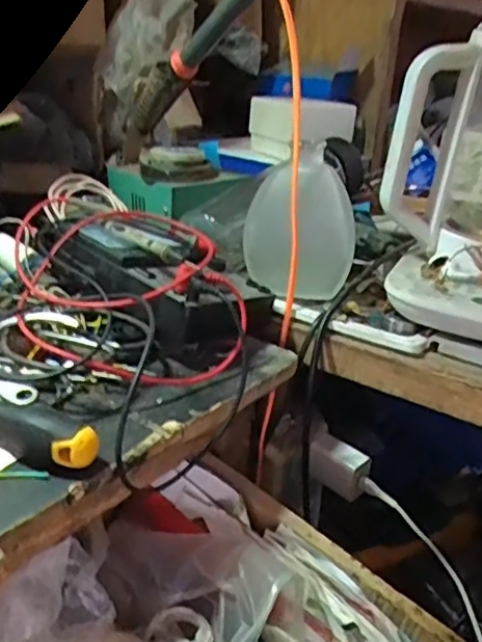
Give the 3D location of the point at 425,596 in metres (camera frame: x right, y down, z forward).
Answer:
(0.213, 0.318, 0.729)

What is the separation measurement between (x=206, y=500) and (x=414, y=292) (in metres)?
0.225

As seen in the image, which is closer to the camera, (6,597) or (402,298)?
(6,597)

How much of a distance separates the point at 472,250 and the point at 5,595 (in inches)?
16.31

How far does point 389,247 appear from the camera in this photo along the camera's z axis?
631mm

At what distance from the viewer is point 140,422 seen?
0.411 meters

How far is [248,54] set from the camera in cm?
91.4

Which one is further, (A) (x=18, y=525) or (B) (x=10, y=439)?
(B) (x=10, y=439)

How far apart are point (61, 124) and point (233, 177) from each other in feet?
0.649

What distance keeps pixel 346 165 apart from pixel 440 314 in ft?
0.755

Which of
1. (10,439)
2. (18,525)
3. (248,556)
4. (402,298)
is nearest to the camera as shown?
(18,525)

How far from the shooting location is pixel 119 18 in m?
0.704

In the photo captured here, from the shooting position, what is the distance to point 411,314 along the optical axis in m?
0.496

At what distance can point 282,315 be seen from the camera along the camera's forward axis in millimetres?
540

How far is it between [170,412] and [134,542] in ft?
0.369

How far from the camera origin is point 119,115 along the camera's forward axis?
74.1 cm

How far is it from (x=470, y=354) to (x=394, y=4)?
616 mm

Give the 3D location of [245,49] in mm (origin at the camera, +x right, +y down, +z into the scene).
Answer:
(6, -373, 908)

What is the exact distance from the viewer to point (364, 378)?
0.510 metres

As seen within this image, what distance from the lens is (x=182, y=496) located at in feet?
1.633

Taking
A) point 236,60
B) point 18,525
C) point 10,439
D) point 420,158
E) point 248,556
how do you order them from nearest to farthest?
1. point 18,525
2. point 10,439
3. point 248,556
4. point 420,158
5. point 236,60

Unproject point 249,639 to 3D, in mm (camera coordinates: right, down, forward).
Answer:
(6, 203, 396)
